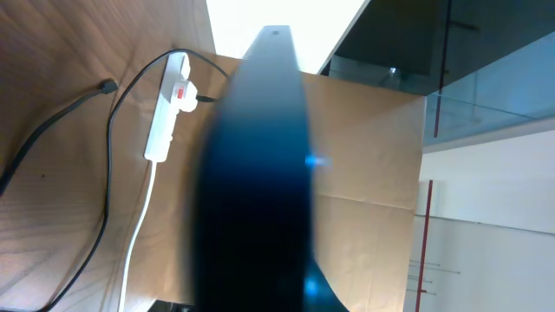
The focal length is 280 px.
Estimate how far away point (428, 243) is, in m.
3.073
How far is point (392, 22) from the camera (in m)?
1.012
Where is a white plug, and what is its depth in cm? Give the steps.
Pixel: (178, 89)
Opposite edges: (162, 161), (188, 58)
Span in pixels = sqrt((188 - 162)^2 + (161 - 58)^2) = 106 px
Real span ≈ 19.9 cm
Distance = focal length * real span / span in pixels = 280 * 19.9 / 106 = 52.6 cm
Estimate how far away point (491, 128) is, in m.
1.667
